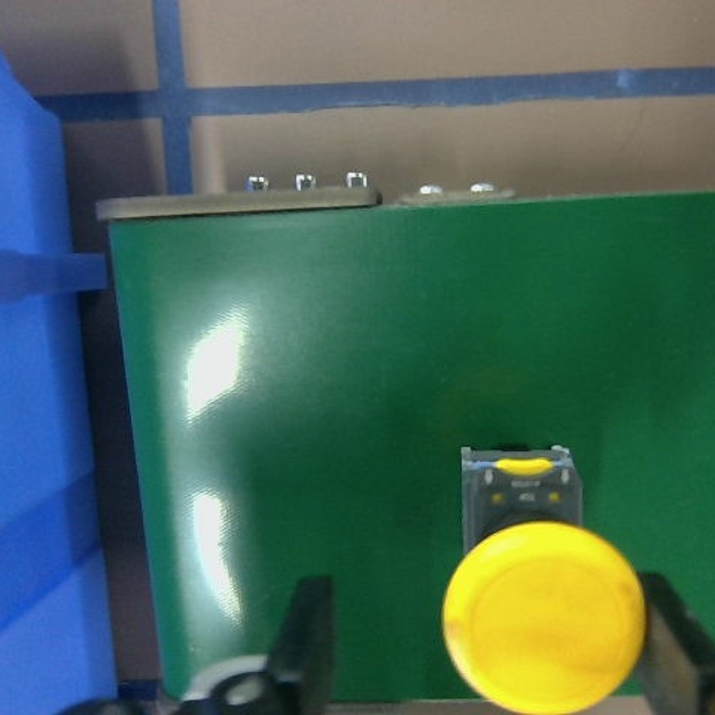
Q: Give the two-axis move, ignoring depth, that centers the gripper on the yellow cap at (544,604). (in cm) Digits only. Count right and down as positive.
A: (1.1, -1.3)
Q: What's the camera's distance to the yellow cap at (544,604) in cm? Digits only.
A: 13.4
